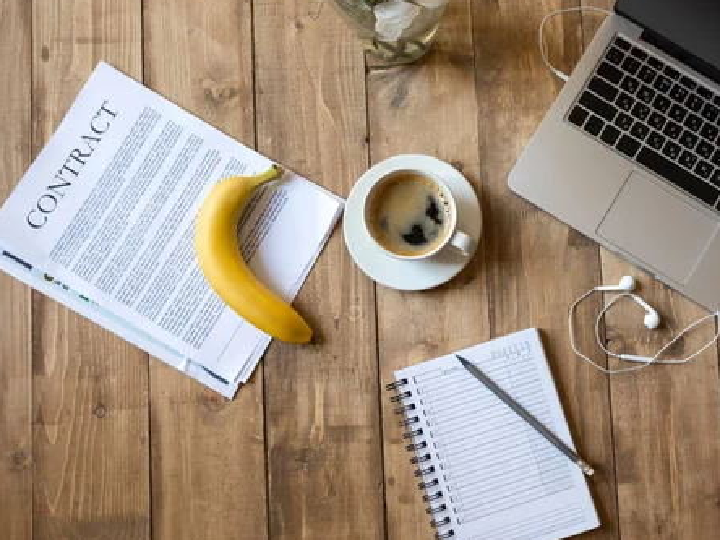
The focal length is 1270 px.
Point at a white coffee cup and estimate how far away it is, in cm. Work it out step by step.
Pixel: (438, 240)
Endpoints: (365, 195), (475, 247)
Apparent size = √((475 - 365)² + (247 - 195)²) = 122 px
Actual size ≈ 12.2 cm
Depth = focal length · actual size / apparent size = 1270 · 12.2 / 122 = 127.0 cm
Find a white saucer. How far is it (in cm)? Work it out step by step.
Pixel: (393, 265)
Endpoints: (365, 273), (462, 175)
Apparent size = √((462 - 365)² + (273 - 175)²) = 138 px
Actual size ≈ 13.9 cm
Depth = focal length · actual size / apparent size = 1270 · 13.9 / 138 = 127.9 cm
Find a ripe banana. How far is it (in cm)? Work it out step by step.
Pixel: (234, 265)
Endpoints: (214, 185), (279, 339)
Apparent size = √((279 - 214)² + (339 - 185)²) = 167 px
Actual size ≈ 16.8 cm
Depth = focal length · actual size / apparent size = 1270 · 16.8 / 167 = 127.8 cm
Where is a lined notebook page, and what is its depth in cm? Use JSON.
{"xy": [493, 453], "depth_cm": 129.6}
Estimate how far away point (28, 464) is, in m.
1.319
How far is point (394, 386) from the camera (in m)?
1.303
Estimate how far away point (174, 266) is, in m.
1.317
